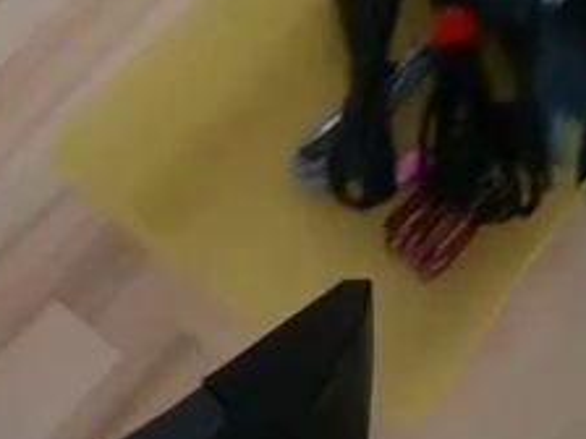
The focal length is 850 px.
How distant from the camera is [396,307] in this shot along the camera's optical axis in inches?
16.11

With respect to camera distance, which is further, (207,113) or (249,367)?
(207,113)

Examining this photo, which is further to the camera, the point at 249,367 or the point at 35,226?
the point at 35,226

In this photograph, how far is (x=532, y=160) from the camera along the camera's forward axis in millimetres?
393

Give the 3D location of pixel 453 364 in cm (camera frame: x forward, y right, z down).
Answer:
(40.4, 7.8, 7.0)

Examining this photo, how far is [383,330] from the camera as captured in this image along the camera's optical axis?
0.407 meters

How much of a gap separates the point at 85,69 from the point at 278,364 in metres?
0.374

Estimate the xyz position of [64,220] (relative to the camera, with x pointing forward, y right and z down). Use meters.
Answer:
(0.419, -0.105, 0.000)

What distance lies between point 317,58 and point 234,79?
0.142 ft

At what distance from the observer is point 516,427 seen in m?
0.398

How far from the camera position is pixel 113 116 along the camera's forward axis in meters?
0.428

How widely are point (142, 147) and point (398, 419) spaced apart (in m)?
0.179

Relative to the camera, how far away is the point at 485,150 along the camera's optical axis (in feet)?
1.292

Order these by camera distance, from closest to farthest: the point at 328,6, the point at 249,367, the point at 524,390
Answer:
the point at 249,367 → the point at 524,390 → the point at 328,6

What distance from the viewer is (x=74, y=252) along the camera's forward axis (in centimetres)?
41.6

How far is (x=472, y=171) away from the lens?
0.394 m

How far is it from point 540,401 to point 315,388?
35.3cm
